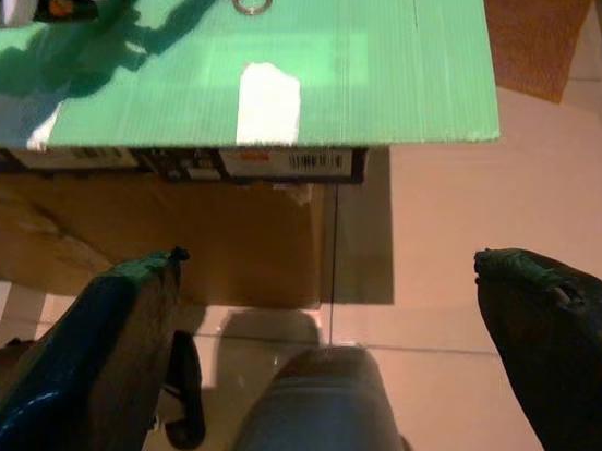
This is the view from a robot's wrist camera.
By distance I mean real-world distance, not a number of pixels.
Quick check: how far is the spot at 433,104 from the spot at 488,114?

~3.1 cm

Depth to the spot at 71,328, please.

~6.5 cm

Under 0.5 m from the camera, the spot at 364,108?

yes

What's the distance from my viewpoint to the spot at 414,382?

~73.6 cm

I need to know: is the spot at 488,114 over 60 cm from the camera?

no

